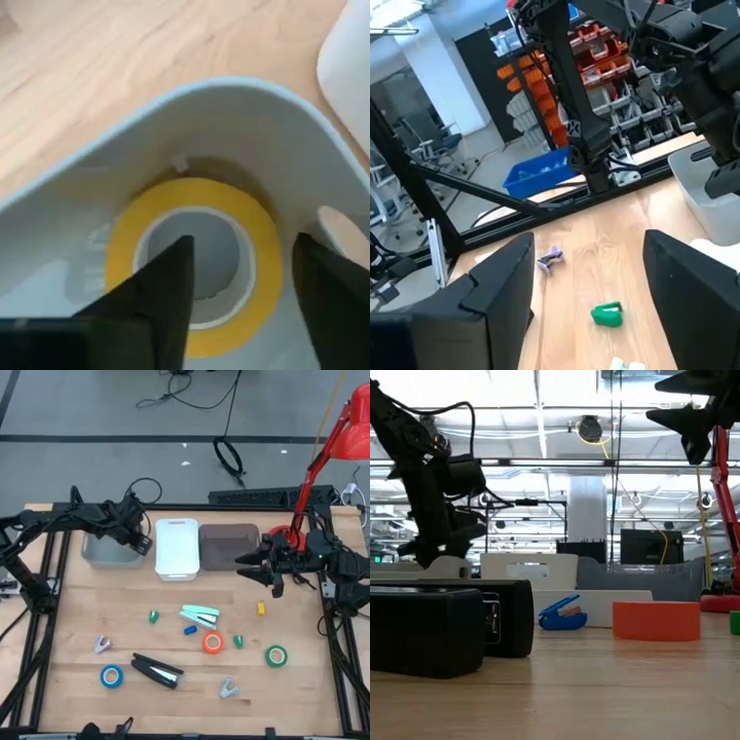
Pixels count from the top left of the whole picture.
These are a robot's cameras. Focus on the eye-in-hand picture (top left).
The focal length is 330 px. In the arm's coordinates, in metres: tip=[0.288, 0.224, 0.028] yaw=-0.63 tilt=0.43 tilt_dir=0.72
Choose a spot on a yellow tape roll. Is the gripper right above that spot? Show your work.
Yellow tape roll: at (130, 242)
Where the gripper would land: (235, 243)
Error right in the image ~ -0.037 m
Error up in the image ~ 0.001 m
Image right, in the arm's axes = (cos(yaw), sin(yaw)) = (cos(-0.63), sin(-0.63)) = (0.808, -0.589)
Image up, in the arm's axes = (-sin(yaw), cos(yaw)) = (0.589, 0.808)
Move = error right * image right + error up * image up = -0.037 * (0.808, -0.589) + 0.001 * (0.589, 0.808) = (-0.029, 0.023) m
Goal = tip + move = (0.288, 0.224) + (-0.029, 0.023) = (0.259, 0.247) m
Distance to move = sqrt((-0.029)**2 + 0.023**2) = 0.037 m
Lined up (within 0.02 m)? 0.037 >= 0.02, so no
